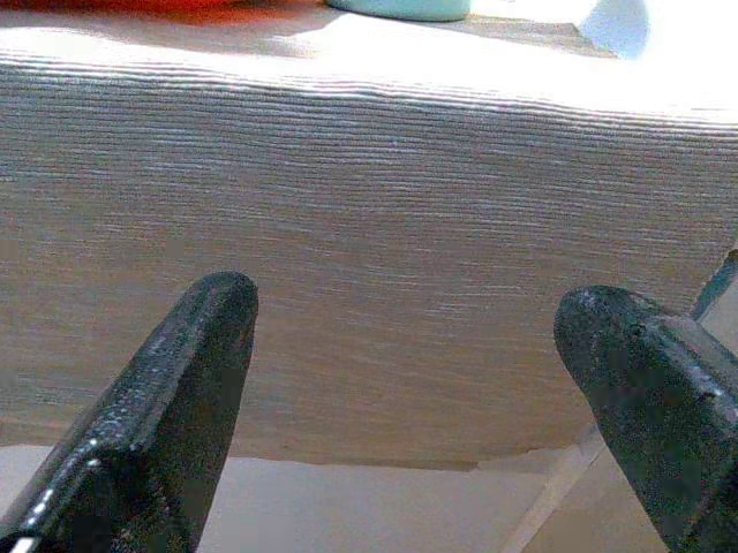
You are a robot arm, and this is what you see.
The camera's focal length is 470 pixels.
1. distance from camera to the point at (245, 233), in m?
0.140
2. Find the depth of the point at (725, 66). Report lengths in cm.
14.7
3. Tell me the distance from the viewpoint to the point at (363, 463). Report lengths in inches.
9.5
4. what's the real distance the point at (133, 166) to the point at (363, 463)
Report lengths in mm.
183
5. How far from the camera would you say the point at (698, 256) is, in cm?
14.5
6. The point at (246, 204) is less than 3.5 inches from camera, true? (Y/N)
N
